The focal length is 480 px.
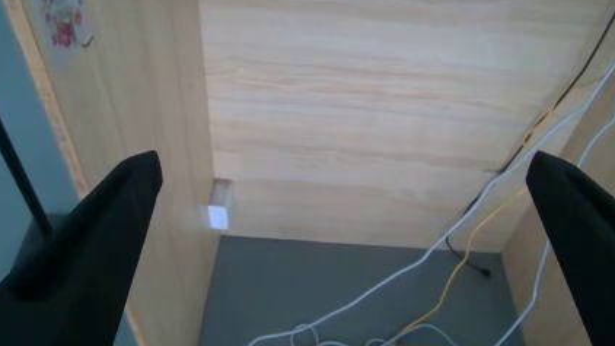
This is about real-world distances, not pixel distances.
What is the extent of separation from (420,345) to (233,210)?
52.0 cm

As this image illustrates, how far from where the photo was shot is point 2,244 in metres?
1.24

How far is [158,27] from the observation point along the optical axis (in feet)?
2.02

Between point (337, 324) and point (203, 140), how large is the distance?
1.674 ft

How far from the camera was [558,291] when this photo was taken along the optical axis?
1.02 meters

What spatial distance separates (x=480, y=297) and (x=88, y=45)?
1.05m

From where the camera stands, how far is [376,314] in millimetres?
1135

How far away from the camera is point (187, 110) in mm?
801

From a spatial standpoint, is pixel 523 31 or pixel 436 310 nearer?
pixel 523 31

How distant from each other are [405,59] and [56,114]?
2.156ft

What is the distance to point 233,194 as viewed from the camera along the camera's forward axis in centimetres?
111.7

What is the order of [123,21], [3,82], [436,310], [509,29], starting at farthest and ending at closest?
[3,82], [436,310], [509,29], [123,21]

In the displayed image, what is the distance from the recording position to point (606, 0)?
2.697ft

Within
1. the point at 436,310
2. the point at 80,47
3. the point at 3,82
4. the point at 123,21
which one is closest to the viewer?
the point at 80,47

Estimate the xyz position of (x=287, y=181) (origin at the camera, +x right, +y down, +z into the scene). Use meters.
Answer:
(-0.043, 0.024, 1.113)

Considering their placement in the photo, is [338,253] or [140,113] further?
[338,253]

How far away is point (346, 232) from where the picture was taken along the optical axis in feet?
4.05

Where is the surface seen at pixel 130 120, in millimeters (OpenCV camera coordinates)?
(-186, -54, 528)

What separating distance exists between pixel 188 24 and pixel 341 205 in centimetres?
56.3

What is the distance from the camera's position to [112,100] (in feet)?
1.56

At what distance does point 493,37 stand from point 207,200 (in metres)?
0.64

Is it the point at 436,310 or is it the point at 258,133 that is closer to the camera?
the point at 258,133

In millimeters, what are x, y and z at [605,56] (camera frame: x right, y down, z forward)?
(524, -203, 875)
